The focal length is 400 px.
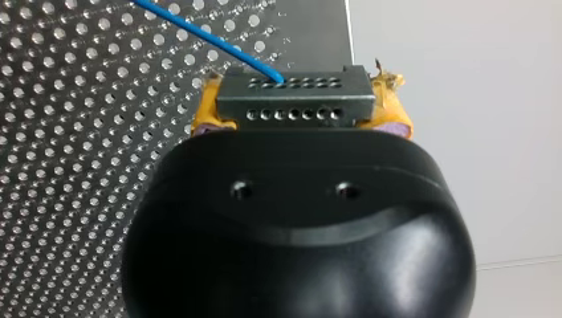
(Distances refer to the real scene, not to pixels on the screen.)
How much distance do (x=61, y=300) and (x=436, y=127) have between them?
471 mm

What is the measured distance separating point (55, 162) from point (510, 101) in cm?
42.9

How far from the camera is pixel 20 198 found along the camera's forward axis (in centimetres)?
41.3

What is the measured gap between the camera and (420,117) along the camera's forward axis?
36.0 cm

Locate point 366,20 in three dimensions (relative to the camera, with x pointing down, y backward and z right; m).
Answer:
(-0.115, -0.320, 0.069)

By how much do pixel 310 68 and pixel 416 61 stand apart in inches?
3.53

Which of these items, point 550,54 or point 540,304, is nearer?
point 550,54

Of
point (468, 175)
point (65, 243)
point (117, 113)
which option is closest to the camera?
point (117, 113)

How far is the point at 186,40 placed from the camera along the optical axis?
1.080 feet

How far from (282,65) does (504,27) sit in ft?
0.596

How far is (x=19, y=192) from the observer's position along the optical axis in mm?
410

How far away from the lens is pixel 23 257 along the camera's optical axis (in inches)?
17.87

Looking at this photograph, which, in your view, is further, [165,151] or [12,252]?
[12,252]

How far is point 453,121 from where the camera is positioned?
1.185 feet

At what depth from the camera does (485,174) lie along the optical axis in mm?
386

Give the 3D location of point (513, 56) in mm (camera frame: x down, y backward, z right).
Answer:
(-89, -333, 195)

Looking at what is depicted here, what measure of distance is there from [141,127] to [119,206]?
9.6 centimetres

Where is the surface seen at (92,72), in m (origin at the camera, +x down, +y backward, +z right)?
(-0.079, -0.345, -0.163)

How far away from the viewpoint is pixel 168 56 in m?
0.336

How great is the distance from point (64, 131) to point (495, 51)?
0.389 m

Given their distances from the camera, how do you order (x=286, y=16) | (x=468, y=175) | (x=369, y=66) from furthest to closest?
(x=468, y=175), (x=369, y=66), (x=286, y=16)

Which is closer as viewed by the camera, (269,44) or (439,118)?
(269,44)

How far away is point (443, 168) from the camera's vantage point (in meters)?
0.384
